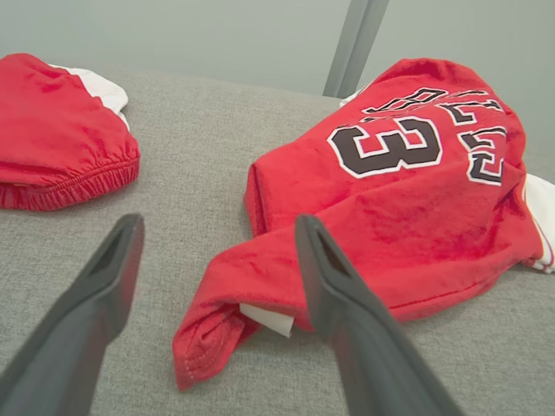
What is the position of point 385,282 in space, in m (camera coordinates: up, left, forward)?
(-0.038, -0.054, 0.207)

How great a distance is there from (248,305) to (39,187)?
14.1cm

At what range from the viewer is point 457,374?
215 millimetres

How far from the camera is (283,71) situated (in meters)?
0.786

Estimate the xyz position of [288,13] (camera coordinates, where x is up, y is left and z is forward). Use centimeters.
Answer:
(36.5, -2.0, 72.2)

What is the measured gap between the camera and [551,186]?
0.383m

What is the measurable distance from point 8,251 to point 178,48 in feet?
2.126

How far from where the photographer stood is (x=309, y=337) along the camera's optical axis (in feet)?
0.679

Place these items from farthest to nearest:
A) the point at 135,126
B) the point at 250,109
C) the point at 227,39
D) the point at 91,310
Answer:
the point at 227,39, the point at 250,109, the point at 135,126, the point at 91,310

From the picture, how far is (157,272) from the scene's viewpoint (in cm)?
21.0

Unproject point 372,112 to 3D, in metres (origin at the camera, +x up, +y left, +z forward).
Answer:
(0.082, -0.080, 0.345)

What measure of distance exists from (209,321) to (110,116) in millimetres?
181

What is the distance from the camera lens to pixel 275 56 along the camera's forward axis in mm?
767

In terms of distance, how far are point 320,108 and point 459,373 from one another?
311 mm

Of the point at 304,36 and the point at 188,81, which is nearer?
the point at 188,81

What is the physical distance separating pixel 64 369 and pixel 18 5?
0.868 metres

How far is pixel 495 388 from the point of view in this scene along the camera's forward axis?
0.707 feet

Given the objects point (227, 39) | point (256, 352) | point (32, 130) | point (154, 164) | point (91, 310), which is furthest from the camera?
point (227, 39)

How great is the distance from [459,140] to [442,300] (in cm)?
12.2

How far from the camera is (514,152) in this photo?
324 millimetres

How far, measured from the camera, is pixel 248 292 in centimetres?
17.0

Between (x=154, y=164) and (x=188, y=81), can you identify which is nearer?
(x=154, y=164)
